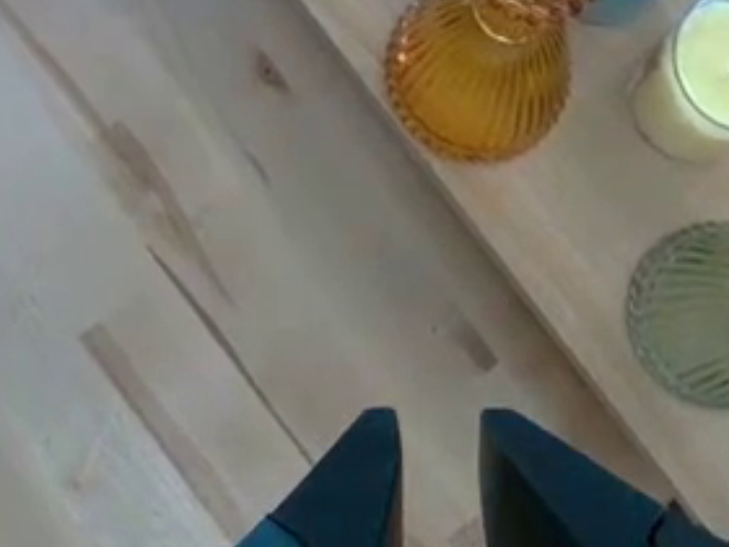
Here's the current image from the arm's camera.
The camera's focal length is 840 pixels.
Report the depth value at point (x=359, y=351). [m]
0.346 m.
Point (x=507, y=63) and point (x=455, y=84): distance in m?
0.021 m.
Quick one: point (x=507, y=63) or point (x=644, y=156), which is farther out from the camera?
Point (x=644, y=156).
